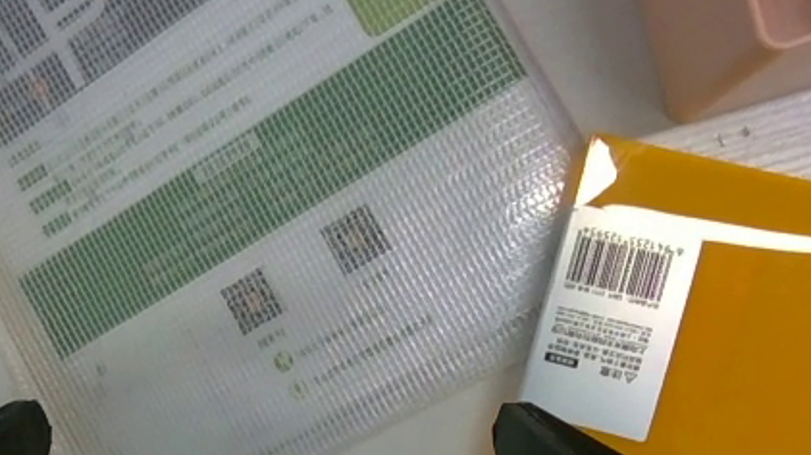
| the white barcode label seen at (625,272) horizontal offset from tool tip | Right: 11.0 centimeters |
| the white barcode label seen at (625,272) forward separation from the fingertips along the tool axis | 8.5 centimeters |
